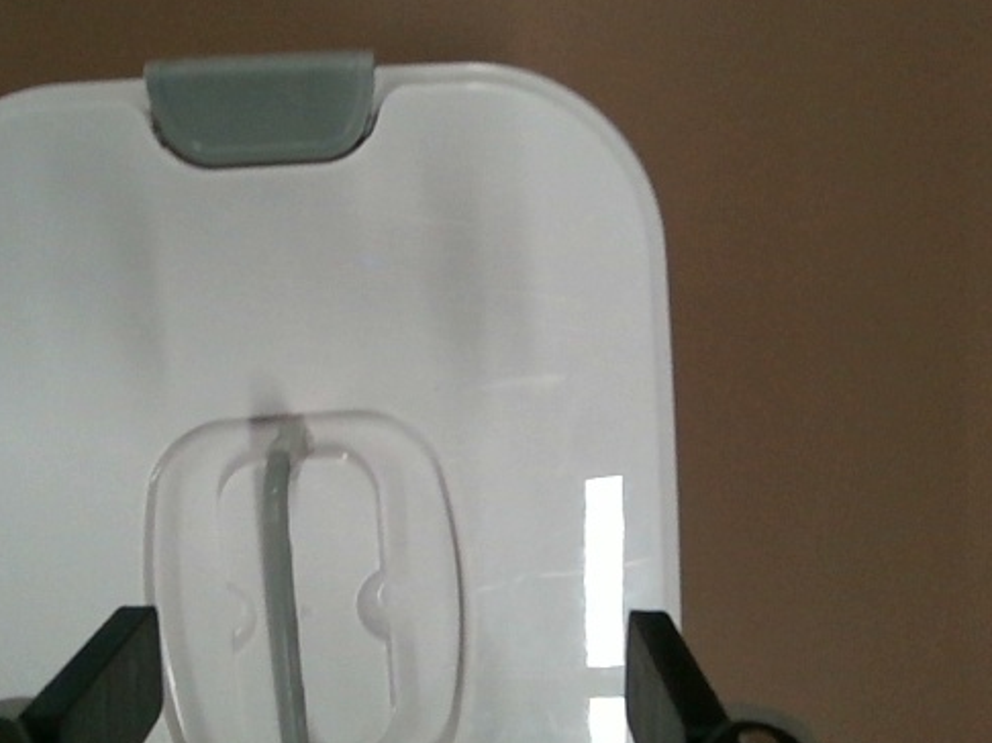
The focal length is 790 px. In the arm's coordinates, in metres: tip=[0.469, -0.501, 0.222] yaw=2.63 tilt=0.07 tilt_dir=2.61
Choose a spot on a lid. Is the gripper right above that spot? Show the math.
Lid: pixel (335, 411)
Spot straight below the gripper: (390, 530)
Error right in the picture ≈ -0.016 m
Error up in the picture ≈ 0.038 m
Picture right, in the arm's axes = (cos(yaw), sin(yaw)) = (cos(2.63), sin(2.63)) = (-0.872, 0.490)
Picture up, in the arm's axes = (-sin(yaw), cos(yaw)) = (-0.490, -0.872)
Move = error right × picture right + error up × picture up = -0.016 × (-0.872, 0.490) + 0.038 × (-0.490, -0.872) = (-0.005, -0.041) m
Goal = tip + move = (0.469, -0.501) + (-0.005, -0.041) = (0.464, -0.542) m
Length of the move = √((-0.005)² + (-0.041)²) = 0.041 m
Lined up (within 0.02 m)? 0.041 ≥ 0.02, so no
